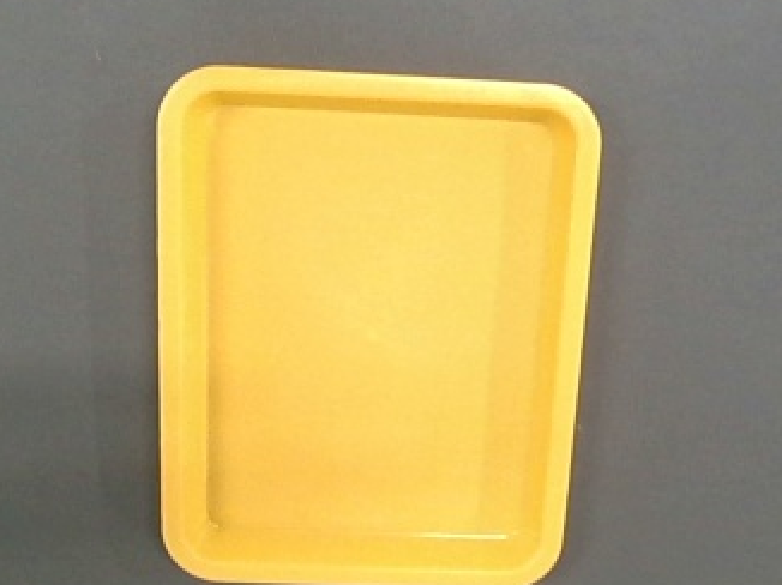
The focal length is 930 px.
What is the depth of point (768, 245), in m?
0.60
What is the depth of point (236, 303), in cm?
60.0
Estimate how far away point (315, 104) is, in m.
0.57
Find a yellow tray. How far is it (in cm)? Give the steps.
Pixel: (375, 236)
Edges: (362, 583), (381, 75)
Span in pixels = sqrt((381 - 362)^2 + (583 - 75)^2) = 508 px
True span ≈ 33.1 cm
Depth = focal length * true span / span in pixels = 930 * 33.1 / 508 = 60.6 cm
